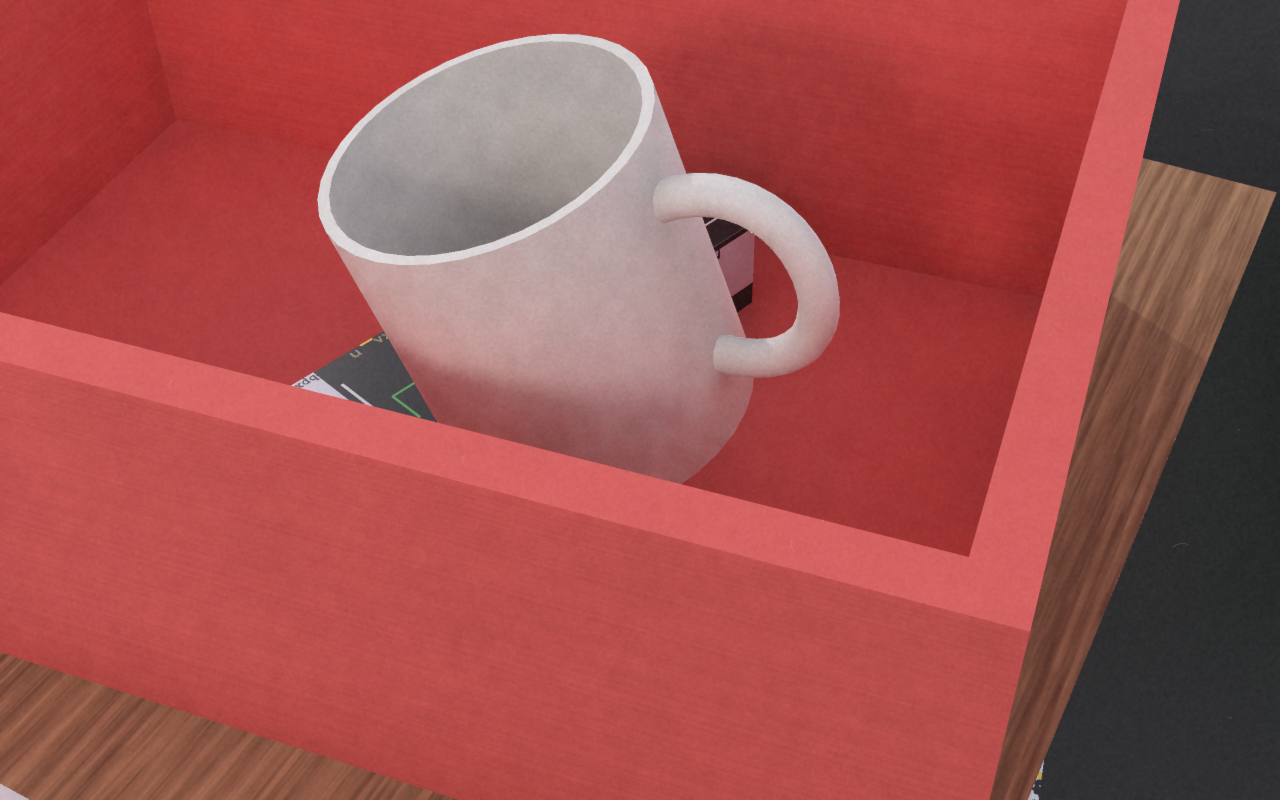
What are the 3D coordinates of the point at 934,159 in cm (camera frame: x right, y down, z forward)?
(9.7, -7.9, 51.6)

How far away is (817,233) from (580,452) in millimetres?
197

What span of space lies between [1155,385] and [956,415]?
0.069 metres

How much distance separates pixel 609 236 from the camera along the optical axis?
0.351 metres

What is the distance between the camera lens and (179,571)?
1.224 ft

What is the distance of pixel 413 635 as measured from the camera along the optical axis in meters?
0.355

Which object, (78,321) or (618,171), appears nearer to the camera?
(618,171)

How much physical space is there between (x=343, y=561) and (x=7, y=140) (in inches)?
10.78

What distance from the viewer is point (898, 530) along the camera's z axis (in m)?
0.459

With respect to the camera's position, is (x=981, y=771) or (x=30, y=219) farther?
(x=30, y=219)

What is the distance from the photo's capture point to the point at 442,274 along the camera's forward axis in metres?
0.346

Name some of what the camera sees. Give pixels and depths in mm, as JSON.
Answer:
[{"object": "mug", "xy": [579, 287], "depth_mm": 353}]

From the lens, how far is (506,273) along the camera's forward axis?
34.5 cm

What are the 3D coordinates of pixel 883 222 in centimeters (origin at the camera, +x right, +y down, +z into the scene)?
(8.4, -6.1, 53.9)

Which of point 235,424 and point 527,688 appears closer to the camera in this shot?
point 235,424

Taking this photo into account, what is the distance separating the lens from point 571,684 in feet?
1.135

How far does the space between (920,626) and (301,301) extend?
31.1cm

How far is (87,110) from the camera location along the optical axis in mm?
574
